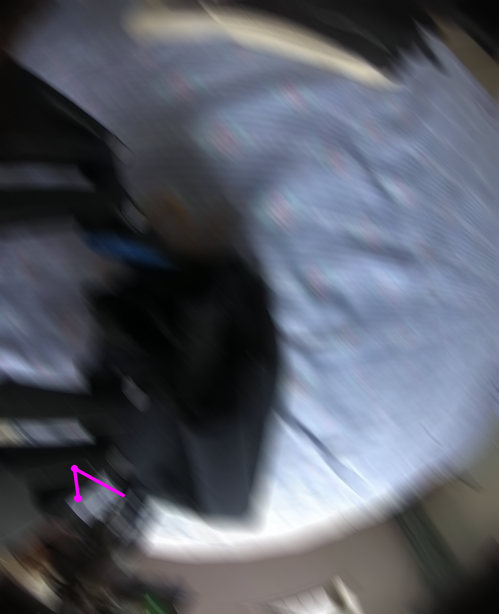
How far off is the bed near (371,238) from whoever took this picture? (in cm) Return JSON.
{"estimate_cm": 18.3}
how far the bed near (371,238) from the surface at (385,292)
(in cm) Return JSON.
{"estimate_cm": 5.8}
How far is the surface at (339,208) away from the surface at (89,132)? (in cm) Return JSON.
{"estimate_cm": 18.0}
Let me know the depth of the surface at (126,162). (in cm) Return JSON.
{"estimate_cm": 13.7}
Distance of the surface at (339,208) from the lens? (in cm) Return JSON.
{"estimate_cm": 17.1}
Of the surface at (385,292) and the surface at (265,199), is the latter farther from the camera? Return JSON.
{"estimate": false}
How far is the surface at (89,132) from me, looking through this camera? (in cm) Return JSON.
{"estimate_cm": 5.1}
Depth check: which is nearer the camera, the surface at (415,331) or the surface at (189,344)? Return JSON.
{"estimate": "surface at (189,344)"}
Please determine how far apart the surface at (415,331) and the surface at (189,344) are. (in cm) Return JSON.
{"estimate_cm": 26.7}
